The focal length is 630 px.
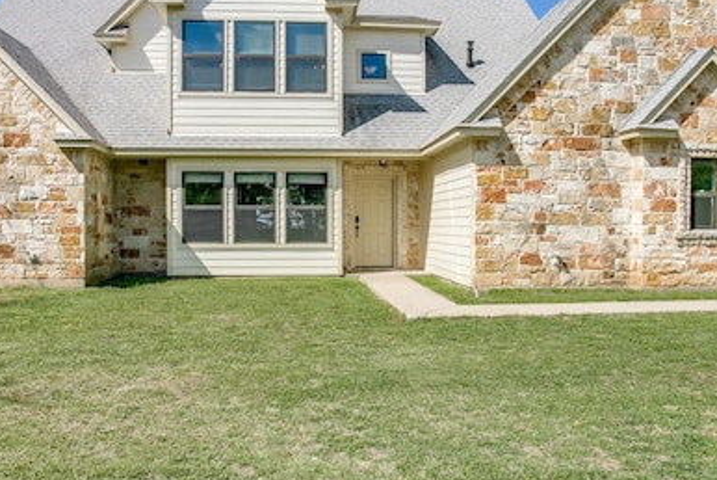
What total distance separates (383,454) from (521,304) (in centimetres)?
662

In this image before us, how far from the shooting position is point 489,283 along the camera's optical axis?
38.3 ft

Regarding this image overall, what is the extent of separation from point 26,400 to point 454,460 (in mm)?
3578

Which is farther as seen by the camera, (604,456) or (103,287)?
(103,287)

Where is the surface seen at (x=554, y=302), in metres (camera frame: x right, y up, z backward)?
(3.20, -1.01, -10.47)

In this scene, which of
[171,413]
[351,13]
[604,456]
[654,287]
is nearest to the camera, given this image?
[604,456]

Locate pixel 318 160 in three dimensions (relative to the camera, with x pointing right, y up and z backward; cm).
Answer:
(-90, 177, -1414)

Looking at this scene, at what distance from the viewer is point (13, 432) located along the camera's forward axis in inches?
178

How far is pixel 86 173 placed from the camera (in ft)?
40.7

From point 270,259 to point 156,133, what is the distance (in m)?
3.77

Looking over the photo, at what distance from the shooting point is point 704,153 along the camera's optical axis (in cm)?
1170

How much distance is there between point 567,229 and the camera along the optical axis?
11.9m

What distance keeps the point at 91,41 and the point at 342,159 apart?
309 inches

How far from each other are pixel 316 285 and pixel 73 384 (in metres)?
7.22

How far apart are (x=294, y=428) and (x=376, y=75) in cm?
1244

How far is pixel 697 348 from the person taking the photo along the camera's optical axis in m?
7.33

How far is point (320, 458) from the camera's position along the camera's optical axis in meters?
4.13

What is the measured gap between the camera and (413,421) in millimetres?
4842

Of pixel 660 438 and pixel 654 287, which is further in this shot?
pixel 654 287

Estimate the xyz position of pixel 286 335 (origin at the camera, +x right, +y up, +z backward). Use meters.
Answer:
(-0.91, -1.20, -7.99)

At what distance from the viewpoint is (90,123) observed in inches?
526

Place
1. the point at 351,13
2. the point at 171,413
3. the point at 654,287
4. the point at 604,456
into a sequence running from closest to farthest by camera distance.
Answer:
the point at 604,456 < the point at 171,413 < the point at 654,287 < the point at 351,13
